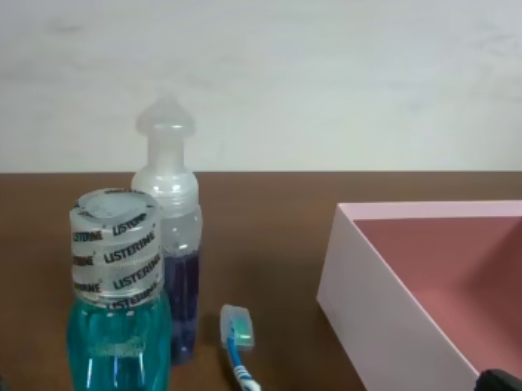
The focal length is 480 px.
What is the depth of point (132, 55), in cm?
54.6
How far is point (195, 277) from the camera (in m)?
0.313
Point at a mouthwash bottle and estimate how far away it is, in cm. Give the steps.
Position in the image: (119, 323)
Opposite edges: (67, 342), (169, 342)
Span in pixels = 169 - 67 = 102 px
Real span ≈ 3.6 cm
Distance = focal length · real span / span in pixels = 480 · 3.6 / 102 = 16.9 cm
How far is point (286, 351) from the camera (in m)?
0.361
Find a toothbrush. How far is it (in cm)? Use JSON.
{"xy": [235, 316], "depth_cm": 36.7}
